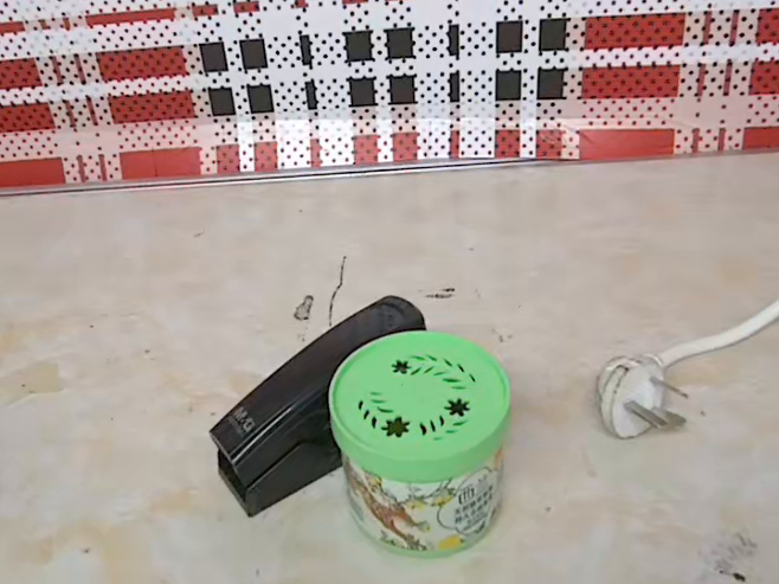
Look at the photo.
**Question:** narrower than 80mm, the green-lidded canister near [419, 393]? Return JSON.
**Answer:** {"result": true}

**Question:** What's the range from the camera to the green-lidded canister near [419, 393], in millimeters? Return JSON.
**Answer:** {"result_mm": 298}

